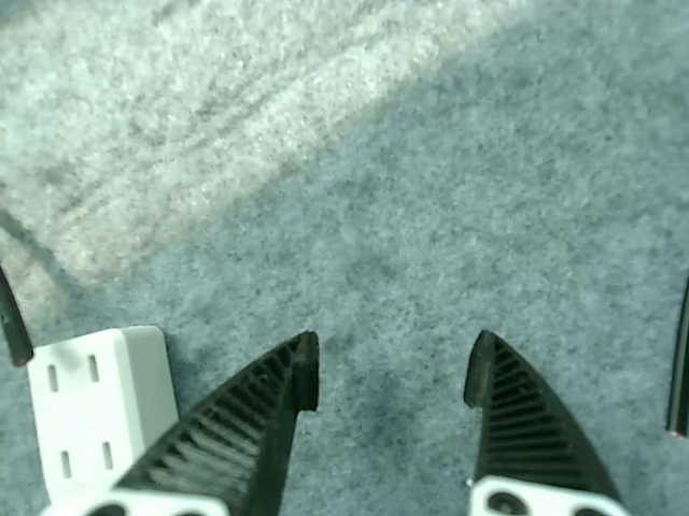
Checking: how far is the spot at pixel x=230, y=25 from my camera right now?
around 143 mm
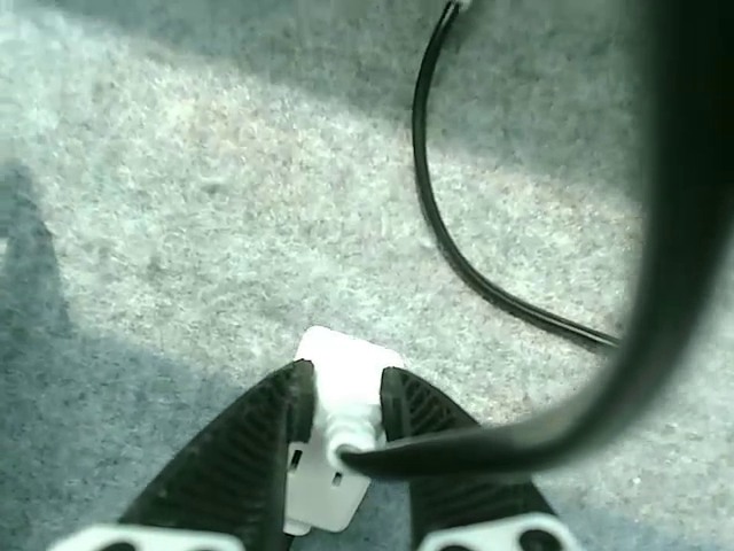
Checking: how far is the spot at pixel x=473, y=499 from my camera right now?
around 81 mm
